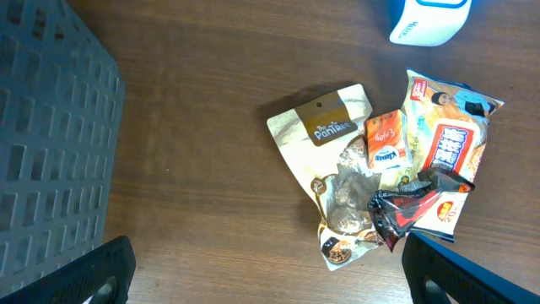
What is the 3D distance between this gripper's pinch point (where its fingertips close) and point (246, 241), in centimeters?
30.8

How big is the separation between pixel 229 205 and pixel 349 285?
20.5cm

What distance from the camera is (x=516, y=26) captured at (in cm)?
43.5

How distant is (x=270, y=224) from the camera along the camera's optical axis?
39.0 centimetres

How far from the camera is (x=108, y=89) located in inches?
13.64

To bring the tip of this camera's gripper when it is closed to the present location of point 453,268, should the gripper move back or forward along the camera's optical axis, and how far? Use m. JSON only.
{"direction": "back", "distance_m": 0.025}

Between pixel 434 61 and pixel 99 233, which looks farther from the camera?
pixel 434 61

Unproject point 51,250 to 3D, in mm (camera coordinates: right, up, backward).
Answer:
(-213, -95, -264)

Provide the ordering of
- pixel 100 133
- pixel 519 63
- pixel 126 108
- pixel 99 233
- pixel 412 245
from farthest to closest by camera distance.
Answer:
pixel 519 63 → pixel 126 108 → pixel 99 233 → pixel 100 133 → pixel 412 245

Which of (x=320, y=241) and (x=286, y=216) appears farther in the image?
(x=286, y=216)

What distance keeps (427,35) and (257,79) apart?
256 mm

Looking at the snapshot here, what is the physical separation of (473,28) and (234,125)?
0.409m

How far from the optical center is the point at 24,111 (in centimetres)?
21.0

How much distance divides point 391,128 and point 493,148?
0.192 m

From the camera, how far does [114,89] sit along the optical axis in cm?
36.6

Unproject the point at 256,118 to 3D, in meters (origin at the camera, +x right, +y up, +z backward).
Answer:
(-0.021, 0.050, -0.404)

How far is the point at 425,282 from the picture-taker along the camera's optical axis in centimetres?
8.3

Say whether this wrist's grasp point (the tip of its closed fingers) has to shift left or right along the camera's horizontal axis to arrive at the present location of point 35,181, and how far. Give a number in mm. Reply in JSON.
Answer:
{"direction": "left", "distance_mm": 200}

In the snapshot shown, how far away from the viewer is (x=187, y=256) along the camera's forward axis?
382mm

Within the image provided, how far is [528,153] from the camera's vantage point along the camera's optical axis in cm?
41.5

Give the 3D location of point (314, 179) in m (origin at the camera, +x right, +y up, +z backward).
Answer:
(0.058, -0.036, -0.367)

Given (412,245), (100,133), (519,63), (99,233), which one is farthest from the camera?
(519,63)

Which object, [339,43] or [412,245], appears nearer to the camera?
[412,245]

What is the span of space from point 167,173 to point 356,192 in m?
0.266

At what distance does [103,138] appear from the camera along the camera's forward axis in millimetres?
347

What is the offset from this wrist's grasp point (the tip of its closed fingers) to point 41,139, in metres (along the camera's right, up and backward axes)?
(-0.196, 0.045, -0.138)

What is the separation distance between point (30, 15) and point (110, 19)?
233 mm
